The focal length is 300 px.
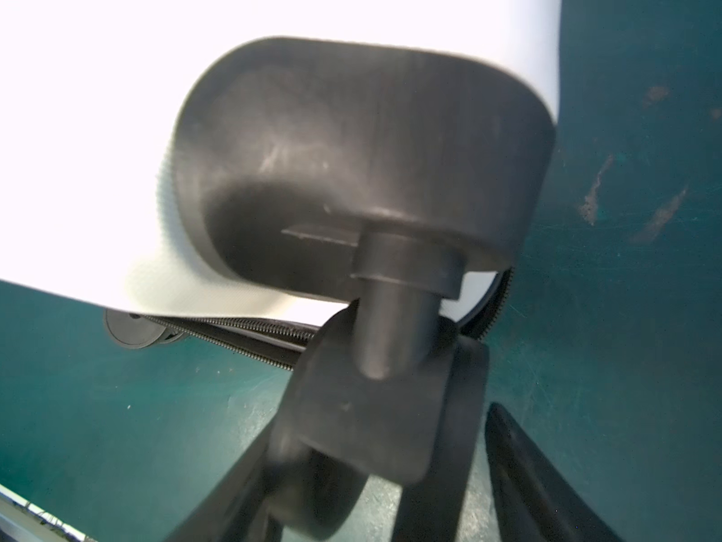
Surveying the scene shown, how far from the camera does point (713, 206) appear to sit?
0.20m

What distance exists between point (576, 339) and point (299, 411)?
0.22 m

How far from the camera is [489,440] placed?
0.09 metres

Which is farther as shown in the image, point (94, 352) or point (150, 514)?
point (94, 352)

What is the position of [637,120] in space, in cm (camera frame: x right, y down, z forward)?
(22.0, -11.2, 22.1)

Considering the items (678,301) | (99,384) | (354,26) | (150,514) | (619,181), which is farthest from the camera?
(99,384)

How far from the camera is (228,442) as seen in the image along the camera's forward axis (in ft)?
0.87

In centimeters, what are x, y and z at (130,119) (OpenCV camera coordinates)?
(-4.9, -3.0, 6.7)

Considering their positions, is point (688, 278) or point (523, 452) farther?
point (688, 278)

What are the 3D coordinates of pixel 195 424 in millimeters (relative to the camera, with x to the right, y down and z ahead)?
(-140, 122, 275)

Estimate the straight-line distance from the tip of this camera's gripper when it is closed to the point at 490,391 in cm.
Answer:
15.5

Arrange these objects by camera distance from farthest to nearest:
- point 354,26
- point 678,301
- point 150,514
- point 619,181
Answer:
point 150,514
point 619,181
point 678,301
point 354,26

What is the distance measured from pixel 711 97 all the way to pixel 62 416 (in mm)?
615

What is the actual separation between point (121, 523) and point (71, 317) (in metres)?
0.19

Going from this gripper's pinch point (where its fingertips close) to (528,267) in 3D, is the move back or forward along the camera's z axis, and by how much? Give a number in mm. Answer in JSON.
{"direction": "forward", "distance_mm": 128}

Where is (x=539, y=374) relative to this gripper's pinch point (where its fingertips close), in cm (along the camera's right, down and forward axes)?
(12.2, 2.3, 11.6)

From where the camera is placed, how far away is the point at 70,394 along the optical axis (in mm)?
315

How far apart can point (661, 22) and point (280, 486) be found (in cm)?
39.5

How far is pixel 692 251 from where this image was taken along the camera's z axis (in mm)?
198

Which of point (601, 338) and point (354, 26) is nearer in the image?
point (354, 26)

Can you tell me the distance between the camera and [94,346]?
1.042 ft

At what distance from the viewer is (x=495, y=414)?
88 millimetres

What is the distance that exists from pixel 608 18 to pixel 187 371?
47.1 centimetres

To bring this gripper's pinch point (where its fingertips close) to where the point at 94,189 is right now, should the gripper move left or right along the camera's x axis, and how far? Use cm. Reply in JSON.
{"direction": "left", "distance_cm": 6.6}

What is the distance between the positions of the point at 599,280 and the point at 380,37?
23.6cm

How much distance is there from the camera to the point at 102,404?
0.998 feet

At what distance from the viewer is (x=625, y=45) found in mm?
233
